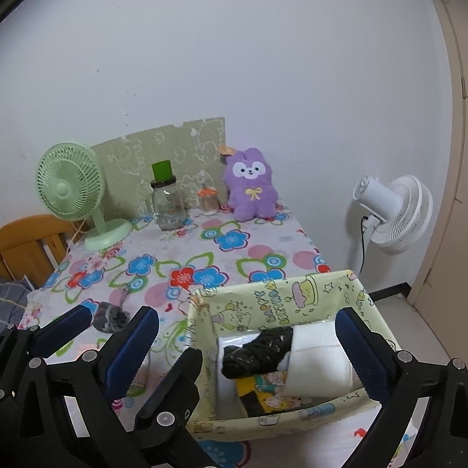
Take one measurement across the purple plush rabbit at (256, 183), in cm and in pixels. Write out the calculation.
Real size ~ 11.9 cm
Edges: (229, 189), (271, 180)
Apparent size = sqrt((271 - 229)**2 + (189 - 180)**2) = 43 px
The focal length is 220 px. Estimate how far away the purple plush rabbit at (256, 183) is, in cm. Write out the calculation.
Depth = focal length * real size / apparent size = 220 * 11.9 / 43 = 60.9 cm
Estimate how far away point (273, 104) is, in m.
0.573
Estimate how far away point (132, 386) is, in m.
0.228
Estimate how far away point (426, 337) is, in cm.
88.7
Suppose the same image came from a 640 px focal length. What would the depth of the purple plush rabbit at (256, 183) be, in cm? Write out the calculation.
Depth = focal length * real size / apparent size = 640 * 11.9 / 43 = 177.1 cm
